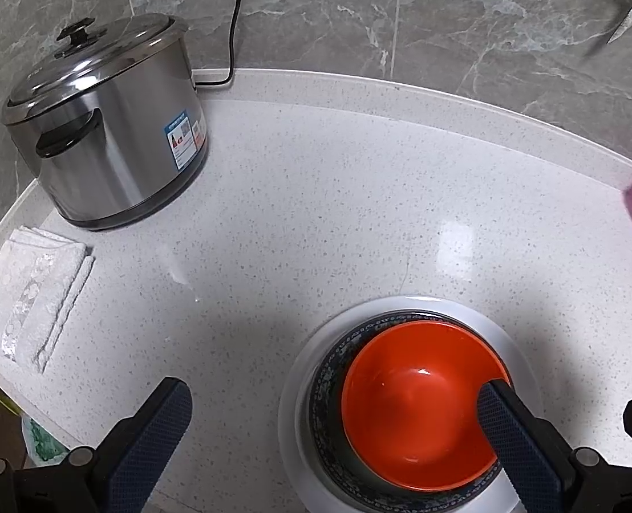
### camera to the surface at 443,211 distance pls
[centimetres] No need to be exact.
35 cm

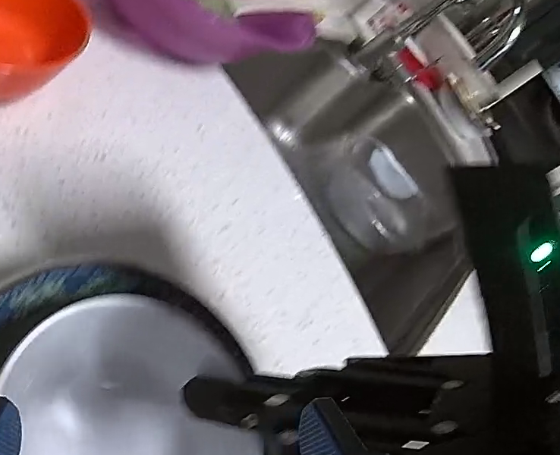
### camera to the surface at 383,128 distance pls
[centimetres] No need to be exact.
104 cm

